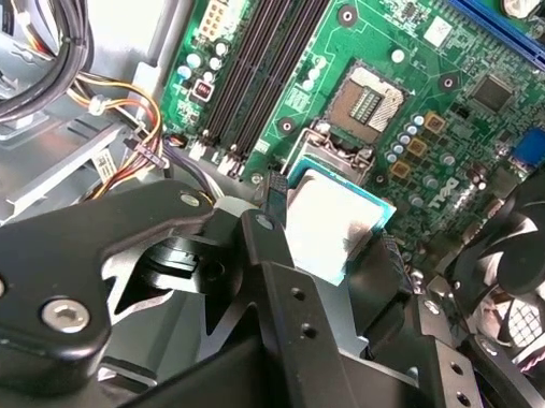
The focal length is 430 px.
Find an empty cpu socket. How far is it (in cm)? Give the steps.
Position in the image: (373, 102)
Opposite edges: (347, 132), (382, 77)
Apparent size = √((382 - 347)² + (132 - 77)²) = 65 px
Physical size ≈ 4.0 cm
Distance = focal length · physical size / apparent size = 430 · 4.0 / 65 = 26.5 cm
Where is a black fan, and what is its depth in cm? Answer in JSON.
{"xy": [529, 268], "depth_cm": 21.6}
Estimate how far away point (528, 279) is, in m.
0.214
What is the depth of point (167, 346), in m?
0.296
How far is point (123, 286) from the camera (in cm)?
9.3
